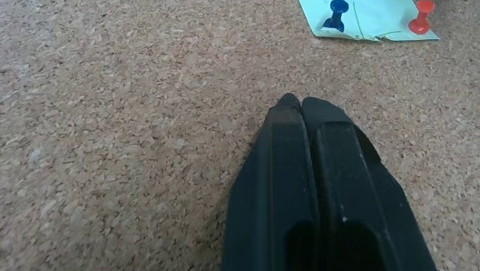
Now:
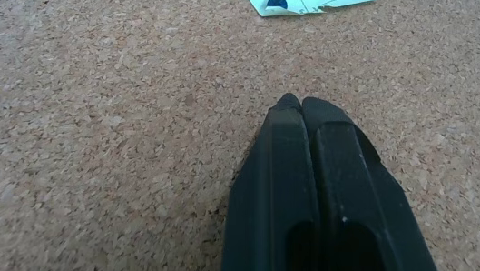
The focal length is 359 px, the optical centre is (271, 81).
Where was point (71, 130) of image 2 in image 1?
[135, 152]
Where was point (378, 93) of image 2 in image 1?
[441, 124]
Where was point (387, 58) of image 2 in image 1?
[447, 87]
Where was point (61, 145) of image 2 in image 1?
[126, 167]
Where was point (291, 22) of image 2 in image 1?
[348, 45]
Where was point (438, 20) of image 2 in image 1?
out of view
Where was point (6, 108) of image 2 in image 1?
[71, 125]
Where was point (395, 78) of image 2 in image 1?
[456, 109]
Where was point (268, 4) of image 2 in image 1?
[324, 24]
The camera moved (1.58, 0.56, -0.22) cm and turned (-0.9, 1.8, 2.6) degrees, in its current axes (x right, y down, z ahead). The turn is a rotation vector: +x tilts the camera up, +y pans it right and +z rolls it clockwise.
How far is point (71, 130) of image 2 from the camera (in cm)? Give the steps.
Match in image 1: (135, 152)
Lens distortion: small
With the camera's turn undone = (135, 152) rotated by (0.9, -1.8, -2.6) degrees = (126, 153)
Parallax in x = 126 − 71 = 55 px
Pixels from centre = 126 − 271 = -145 px
Depth = (focal length × move right − pixels from centre × move ahead) ÷ parallax = (359 × 1.58 − (-145) × (-0.22)) ÷ 55 = (567.22 − 31.9) ÷ 55 = 535.32 ÷ 55 = 9.7 cm
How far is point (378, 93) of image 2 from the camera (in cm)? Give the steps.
Match in image 1: (441, 124)
Lens distortion: small
With the camera's turn undone = (441, 124) rotated by (0.9, -1.8, -2.6) degrees = (429, 110)
Parallax in x = 429 − 378 = 51 px
Pixels from centre = 429 − 271 = 158 px
Depth = (focal length × move right − pixels from centre × move ahead) ÷ parallax = (359 × 1.58 − 158 × (-0.22)) ÷ 51 = (567.22 − (-34.76)) ÷ 51 = 601.98 ÷ 51 = 11.8 cm
